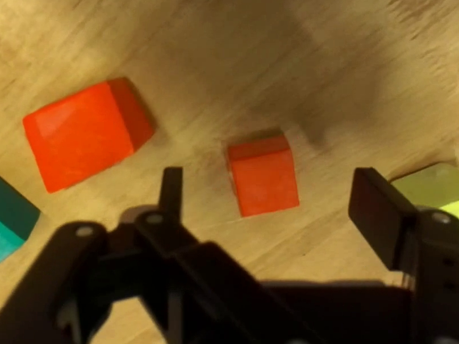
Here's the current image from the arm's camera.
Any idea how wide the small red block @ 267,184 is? 2.7 centimetres
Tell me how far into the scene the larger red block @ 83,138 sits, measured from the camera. 16.1 centimetres
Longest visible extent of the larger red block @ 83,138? 5.2 centimetres
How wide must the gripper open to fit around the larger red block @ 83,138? 3.2 centimetres
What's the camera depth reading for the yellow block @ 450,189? 18.9 centimetres
